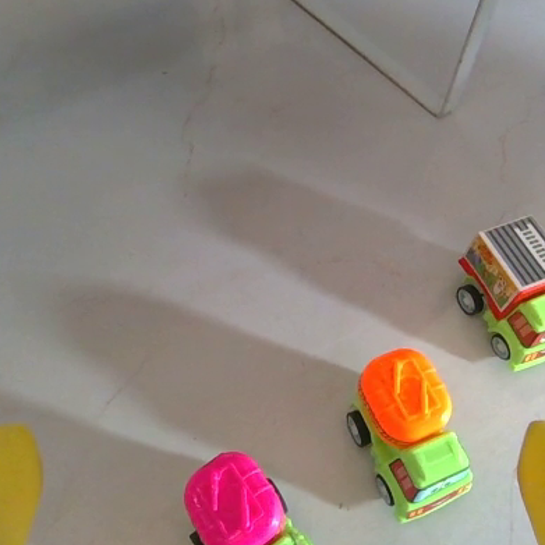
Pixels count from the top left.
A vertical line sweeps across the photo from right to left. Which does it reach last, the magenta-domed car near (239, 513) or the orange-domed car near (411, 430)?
the magenta-domed car
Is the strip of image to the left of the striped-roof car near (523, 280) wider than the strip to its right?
yes
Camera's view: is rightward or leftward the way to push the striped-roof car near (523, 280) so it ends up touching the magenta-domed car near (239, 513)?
leftward
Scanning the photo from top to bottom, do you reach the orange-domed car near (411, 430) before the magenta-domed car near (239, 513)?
yes
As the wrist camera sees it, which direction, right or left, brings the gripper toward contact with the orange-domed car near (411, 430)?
right
